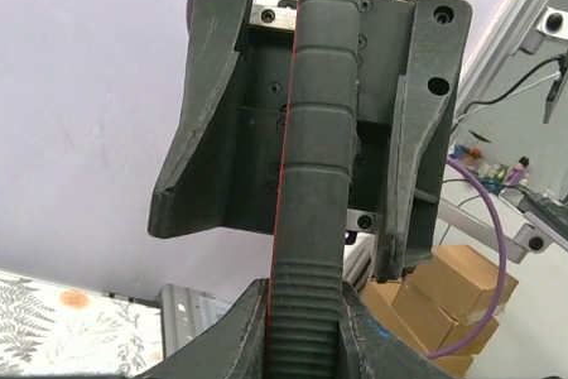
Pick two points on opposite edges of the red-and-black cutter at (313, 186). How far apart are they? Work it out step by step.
Physical span ≈ 1.7 cm
Edge pixels: (279, 184), (348, 190)
Apparent span = √((348 − 279)² + (190 − 184)²) = 69 px
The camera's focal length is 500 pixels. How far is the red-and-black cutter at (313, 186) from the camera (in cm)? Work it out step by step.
Distance from the camera = focal length × physical span / apparent span = 500 × 1.7 / 69 = 12.3 cm
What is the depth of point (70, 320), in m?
0.645
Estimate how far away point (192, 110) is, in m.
0.156
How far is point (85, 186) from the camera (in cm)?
68.4
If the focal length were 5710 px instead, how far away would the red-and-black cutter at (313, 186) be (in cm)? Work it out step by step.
Distance from the camera = focal length × physical span / apparent span = 5710 × 1.7 / 69 = 140.7 cm
